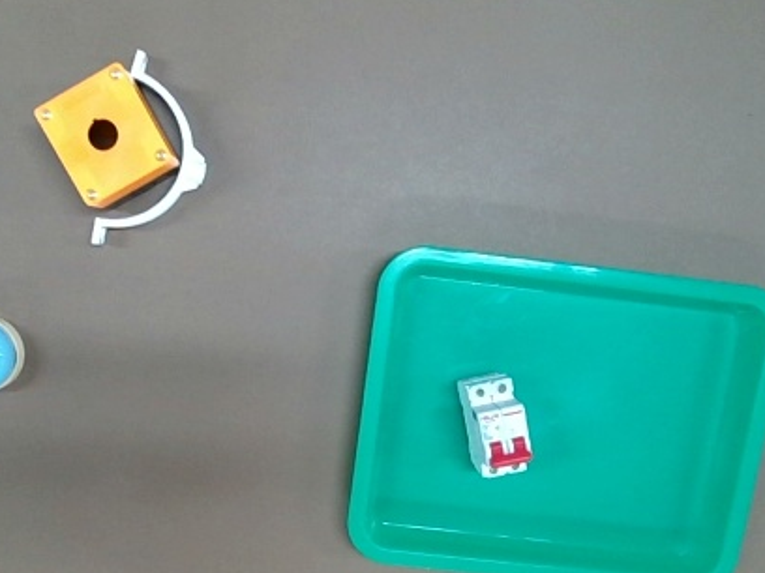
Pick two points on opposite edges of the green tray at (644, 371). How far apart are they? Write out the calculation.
Physical size ≈ 33.0 cm
Opposite edges: (364, 399), (762, 448)
Size in pixels = √((762 − 364)² + (448 − 399)²) = 401 px
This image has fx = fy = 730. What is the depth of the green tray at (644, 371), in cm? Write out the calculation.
Distance = focal length × physical size / size in pixels = 730 × 33.0 / 401 = 60.1 cm
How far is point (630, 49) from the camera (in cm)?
56.6
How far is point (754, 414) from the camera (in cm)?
58.5
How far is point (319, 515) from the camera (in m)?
0.626
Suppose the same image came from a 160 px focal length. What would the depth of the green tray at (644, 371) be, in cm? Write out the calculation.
Distance = focal length × physical size / size in pixels = 160 × 33.0 / 401 = 13.2 cm
